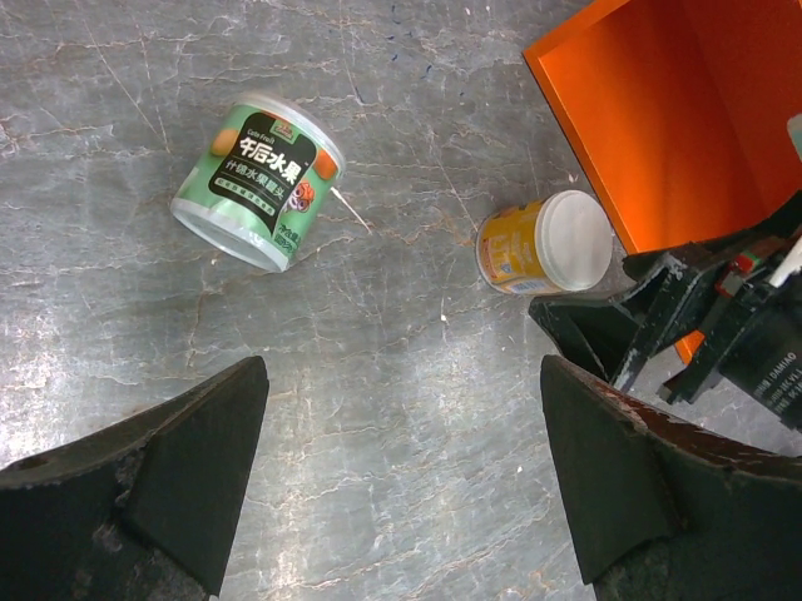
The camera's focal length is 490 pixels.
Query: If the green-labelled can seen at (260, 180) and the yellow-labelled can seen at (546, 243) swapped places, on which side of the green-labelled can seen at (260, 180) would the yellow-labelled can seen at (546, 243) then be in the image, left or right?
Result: left
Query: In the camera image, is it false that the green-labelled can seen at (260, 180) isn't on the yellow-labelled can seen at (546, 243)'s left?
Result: yes
